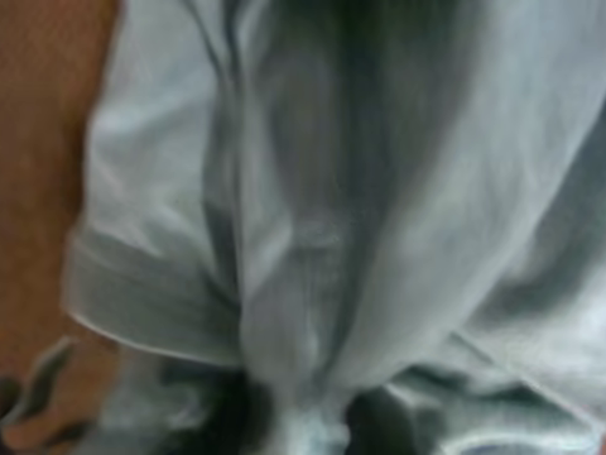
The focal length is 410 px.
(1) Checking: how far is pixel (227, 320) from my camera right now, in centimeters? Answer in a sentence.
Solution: Pixel (227, 320) sits about 11.7 cm away.
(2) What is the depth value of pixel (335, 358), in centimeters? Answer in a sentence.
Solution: I'd say 11.1 cm.
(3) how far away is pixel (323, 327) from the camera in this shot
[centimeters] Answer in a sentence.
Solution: The depth is 10.9 cm.
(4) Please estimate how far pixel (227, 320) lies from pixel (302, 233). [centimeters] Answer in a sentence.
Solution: The distance is about 3.5 cm.
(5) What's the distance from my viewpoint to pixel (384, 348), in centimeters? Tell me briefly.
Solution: Around 11.2 cm.
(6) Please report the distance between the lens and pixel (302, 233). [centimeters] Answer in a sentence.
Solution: I'd estimate 10.6 cm.
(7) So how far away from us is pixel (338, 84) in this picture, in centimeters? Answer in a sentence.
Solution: The camera is 9.4 cm from pixel (338, 84).
